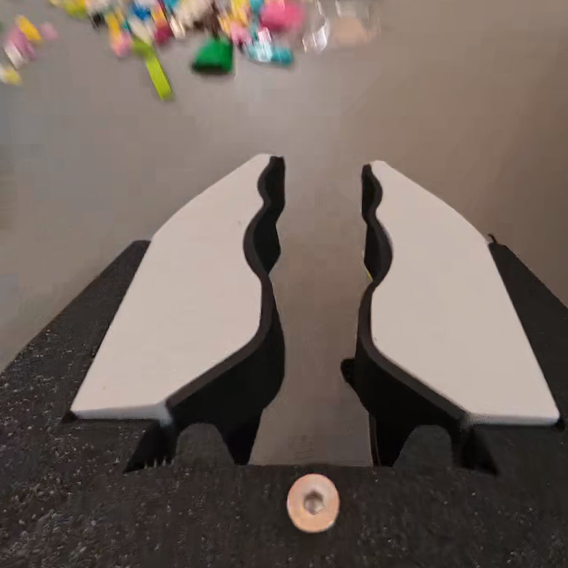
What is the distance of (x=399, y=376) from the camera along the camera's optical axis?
2.76 inches

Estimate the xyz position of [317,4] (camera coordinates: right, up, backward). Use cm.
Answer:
(2.1, 17.8, -25.0)

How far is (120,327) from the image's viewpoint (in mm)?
79

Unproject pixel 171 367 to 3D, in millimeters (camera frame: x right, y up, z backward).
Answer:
(-17, -12, -73)

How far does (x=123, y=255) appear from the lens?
0.092 m

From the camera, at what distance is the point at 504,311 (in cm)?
7.8

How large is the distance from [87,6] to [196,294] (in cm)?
33.3

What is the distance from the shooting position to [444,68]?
213mm

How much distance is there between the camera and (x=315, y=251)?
0.214 m

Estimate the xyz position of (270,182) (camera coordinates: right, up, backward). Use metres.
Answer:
(-0.004, 0.028, -0.118)

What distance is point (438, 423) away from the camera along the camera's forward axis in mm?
68

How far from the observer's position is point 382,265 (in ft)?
0.302

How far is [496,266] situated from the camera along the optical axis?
0.281 feet
